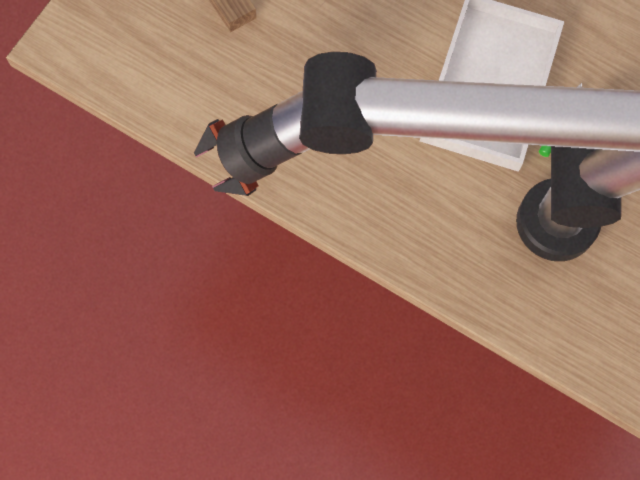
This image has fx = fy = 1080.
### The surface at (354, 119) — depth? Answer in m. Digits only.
1.13

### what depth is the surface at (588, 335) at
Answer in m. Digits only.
1.36

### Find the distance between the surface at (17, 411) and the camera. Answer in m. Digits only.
2.20

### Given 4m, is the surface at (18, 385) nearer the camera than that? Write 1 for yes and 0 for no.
1

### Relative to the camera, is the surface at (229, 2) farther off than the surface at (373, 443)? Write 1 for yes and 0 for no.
0

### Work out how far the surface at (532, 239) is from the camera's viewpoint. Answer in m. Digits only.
1.36

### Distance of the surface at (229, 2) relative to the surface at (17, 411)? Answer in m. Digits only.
1.11

